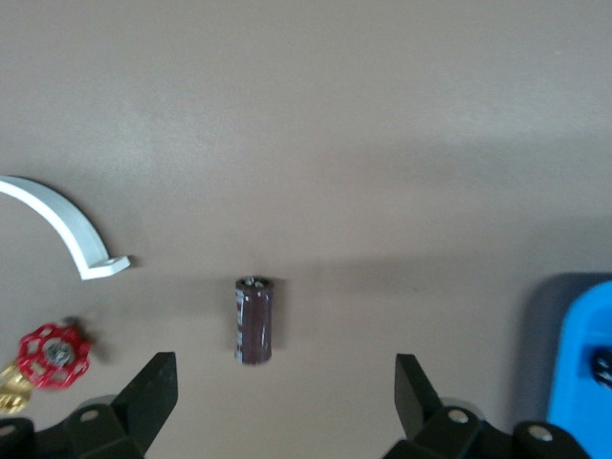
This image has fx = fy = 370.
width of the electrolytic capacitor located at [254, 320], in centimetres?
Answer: roughly 2.6 centimetres
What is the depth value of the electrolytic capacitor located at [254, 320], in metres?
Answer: roughly 0.271 metres
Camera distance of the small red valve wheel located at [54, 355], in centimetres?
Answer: roughly 27.6 centimetres
